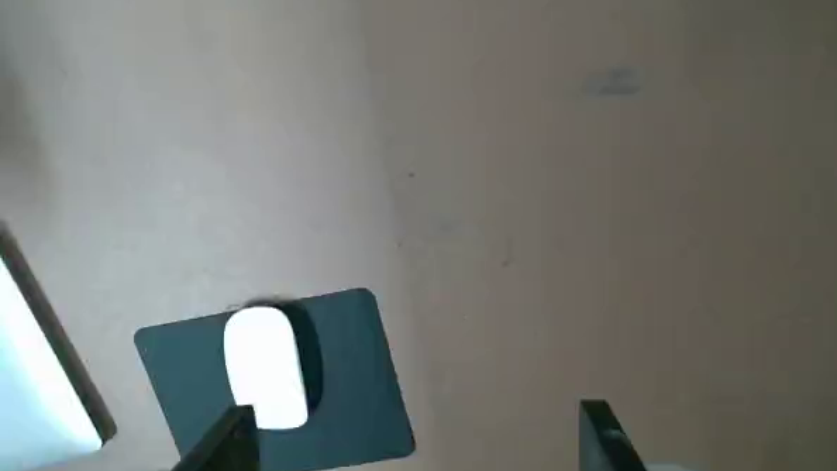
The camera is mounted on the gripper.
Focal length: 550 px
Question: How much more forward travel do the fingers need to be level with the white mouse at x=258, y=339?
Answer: 26.2 cm in the pointing direction.

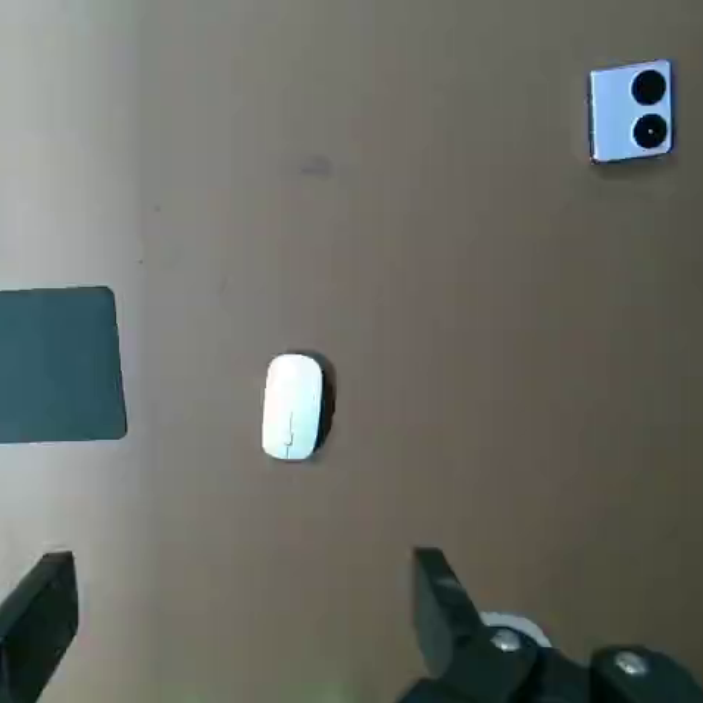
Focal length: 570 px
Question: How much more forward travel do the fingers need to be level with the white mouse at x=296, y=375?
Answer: 42.2 cm in the pointing direction.

